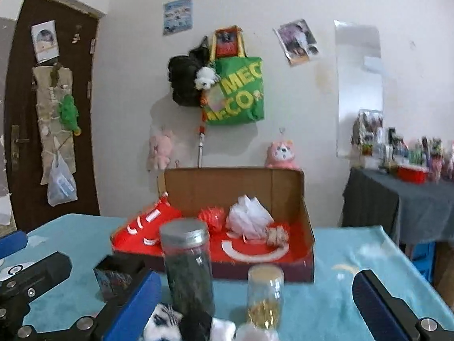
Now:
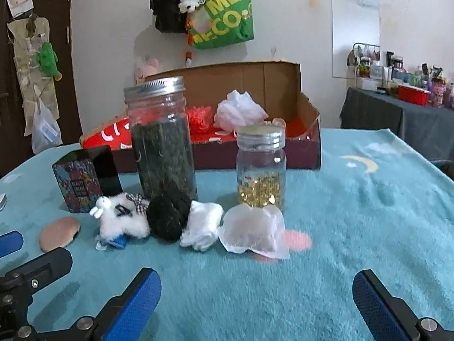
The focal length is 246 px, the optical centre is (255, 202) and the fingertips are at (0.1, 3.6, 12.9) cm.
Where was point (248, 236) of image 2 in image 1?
out of view
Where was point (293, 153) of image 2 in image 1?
[291, 274]
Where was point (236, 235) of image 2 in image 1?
out of view
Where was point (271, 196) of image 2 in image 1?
[271, 317]
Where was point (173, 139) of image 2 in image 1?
[200, 275]
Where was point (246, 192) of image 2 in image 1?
[253, 312]
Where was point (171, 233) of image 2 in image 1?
out of view
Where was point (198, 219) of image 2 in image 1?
[218, 334]
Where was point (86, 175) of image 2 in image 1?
[125, 283]
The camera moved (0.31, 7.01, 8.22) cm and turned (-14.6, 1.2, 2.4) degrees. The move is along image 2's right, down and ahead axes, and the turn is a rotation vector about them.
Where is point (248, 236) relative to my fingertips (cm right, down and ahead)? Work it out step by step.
Same point in image 1: out of view, so can't triangulate
Estimated depth ≈ 18.1 cm
Right of the camera = (x - centre x) × depth / focal length = (248 - 255) × 18.1 / 246 = -0.5 cm
Down from the camera = (y - centre y) × depth / focal length = (236 - 202) × 18.1 / 246 = 2.5 cm
From the fingertips = (right, down, depth) - fingertips = (-0.5, 2.5, 18.1) - (0.1, 3.6, 12.9) = (-0.6, -1.1, 5.2) cm
Between the fingers? no
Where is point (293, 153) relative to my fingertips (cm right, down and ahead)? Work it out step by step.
Same point in image 1: (291, 274)
Lens distortion: small
Corrected for the turn = (291, 274) rotated by (14.6, -1.2, -2.4) degrees = (286, 208)
Disparity in y = 208 - 153 = 55 px
Pixels from centre = 208 - 202 = 6 px
Depth = (focal length × move down - pixels from centre × move ahead) / disparity = (246 × 7.01 - 6 × 8.22) / 55 = (1724.46 - 49.32) / 55 = 1675.14 / 55 = 30.5 cm
Right of the camera ≈ 4.8 cm
Down from the camera ≈ -6.2 cm
From the fingertips = (right, down, depth) - fingertips = (4.8, -6.2, 30.5) - (0.1, 3.6, 12.9) = (4.7, -9.8, 17.6) cm
Between the fingers? no
